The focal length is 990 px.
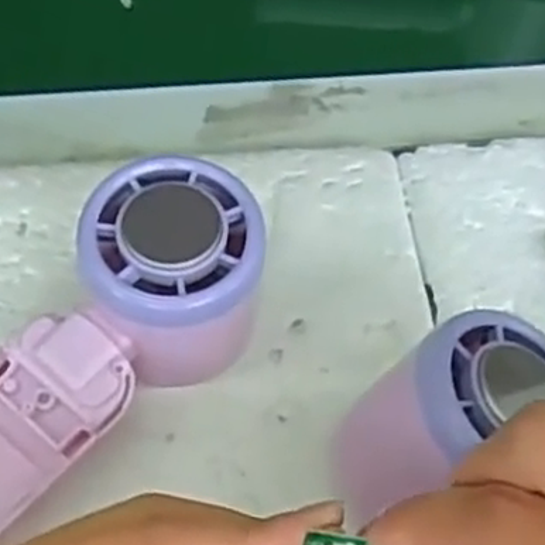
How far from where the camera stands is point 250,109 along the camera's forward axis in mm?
407

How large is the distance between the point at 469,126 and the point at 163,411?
0.182 metres

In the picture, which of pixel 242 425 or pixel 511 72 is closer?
pixel 242 425

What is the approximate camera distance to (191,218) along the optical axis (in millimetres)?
295

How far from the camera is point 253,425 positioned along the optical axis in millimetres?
322

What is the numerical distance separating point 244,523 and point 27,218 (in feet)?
0.542

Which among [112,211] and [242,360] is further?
[242,360]

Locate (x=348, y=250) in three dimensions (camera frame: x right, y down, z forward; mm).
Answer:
(27, -8, 357)

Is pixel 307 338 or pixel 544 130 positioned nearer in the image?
pixel 307 338

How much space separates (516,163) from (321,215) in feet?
0.273

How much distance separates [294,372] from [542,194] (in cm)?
12.5

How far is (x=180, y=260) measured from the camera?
0.290m

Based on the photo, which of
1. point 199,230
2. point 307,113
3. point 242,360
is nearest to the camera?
point 199,230

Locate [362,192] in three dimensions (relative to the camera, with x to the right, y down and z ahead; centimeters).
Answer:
(3.4, -3.0, 37.4)

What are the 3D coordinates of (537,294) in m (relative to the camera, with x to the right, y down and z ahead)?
(0.095, 0.008, 0.355)

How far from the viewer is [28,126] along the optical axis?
39.7 centimetres

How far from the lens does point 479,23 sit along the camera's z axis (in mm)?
490

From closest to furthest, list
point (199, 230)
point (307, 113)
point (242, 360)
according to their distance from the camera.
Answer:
point (199, 230), point (242, 360), point (307, 113)

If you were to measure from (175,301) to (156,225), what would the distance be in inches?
0.92

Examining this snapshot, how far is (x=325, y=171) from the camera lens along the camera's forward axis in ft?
1.236

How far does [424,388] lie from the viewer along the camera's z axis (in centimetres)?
26.6

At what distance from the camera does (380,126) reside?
40.7cm

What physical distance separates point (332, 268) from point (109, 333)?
3.62 inches
